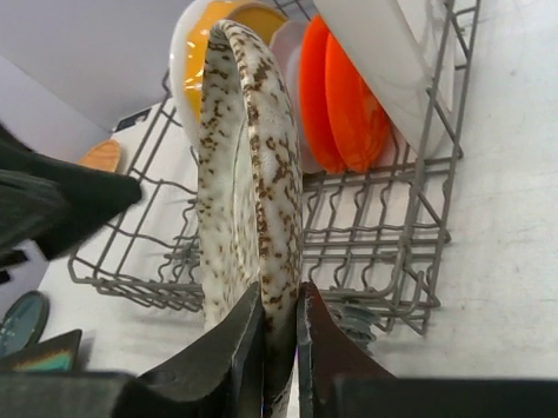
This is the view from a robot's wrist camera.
Q1. depth check: pixel 311,302 vs pixel 555,171, which is farther
Tell me briefly.
A1. Between pixel 311,302 and pixel 555,171, the object deeper in the scene is pixel 555,171.

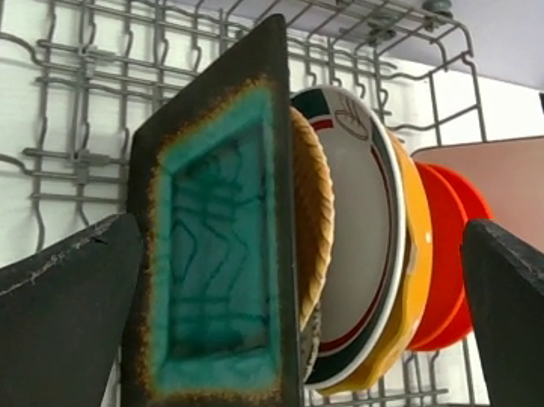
Q2. depth check: pixel 6,181 vs pixel 267,321, which is farther
Tell me briefly.
A2. Between pixel 6,181 and pixel 267,321, the object deeper in the scene is pixel 6,181.

